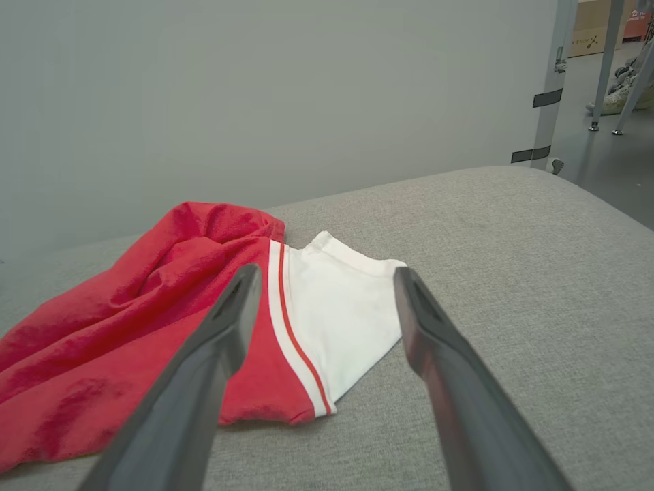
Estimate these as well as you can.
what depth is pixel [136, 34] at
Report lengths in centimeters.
47.3 cm
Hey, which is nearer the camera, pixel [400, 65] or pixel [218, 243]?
Pixel [218, 243]
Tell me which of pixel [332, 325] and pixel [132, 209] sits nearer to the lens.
Pixel [332, 325]
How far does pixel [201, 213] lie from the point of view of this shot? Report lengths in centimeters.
30.7 cm
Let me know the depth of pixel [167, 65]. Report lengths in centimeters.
50.0 cm
